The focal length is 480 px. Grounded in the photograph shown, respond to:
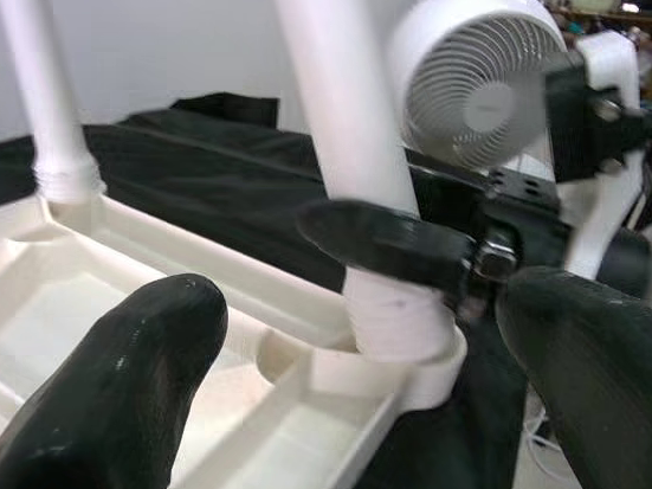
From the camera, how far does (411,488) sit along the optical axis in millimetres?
241

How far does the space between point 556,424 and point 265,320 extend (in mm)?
244

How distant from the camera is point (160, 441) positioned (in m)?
0.068

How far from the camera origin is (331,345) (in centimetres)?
29.1

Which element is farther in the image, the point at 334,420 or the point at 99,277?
the point at 99,277

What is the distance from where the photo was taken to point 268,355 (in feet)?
0.927

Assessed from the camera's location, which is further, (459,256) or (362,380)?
(362,380)

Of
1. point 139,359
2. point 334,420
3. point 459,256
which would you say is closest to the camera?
point 139,359

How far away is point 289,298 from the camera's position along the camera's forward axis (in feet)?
1.040

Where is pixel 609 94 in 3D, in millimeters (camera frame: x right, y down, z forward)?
(90, -47, 153)

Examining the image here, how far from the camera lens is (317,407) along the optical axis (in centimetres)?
26.1

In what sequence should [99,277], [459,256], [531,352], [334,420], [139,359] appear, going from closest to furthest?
1. [139,359]
2. [531,352]
3. [459,256]
4. [334,420]
5. [99,277]

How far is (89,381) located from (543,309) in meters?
0.073

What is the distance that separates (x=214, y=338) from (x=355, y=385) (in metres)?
0.189

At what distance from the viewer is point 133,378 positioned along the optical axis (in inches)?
2.48

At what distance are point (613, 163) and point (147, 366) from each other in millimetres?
157

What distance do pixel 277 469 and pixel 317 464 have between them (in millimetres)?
20

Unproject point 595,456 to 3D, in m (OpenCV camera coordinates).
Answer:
(0.040, 0.032, 0.071)

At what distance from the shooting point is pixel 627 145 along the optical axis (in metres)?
0.155

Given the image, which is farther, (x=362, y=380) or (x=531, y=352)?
(x=362, y=380)

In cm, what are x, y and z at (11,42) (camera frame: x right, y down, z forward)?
(-21.8, -14.0, 33.4)

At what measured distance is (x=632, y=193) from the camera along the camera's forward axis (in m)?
0.161

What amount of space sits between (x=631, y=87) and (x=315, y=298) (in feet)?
0.677
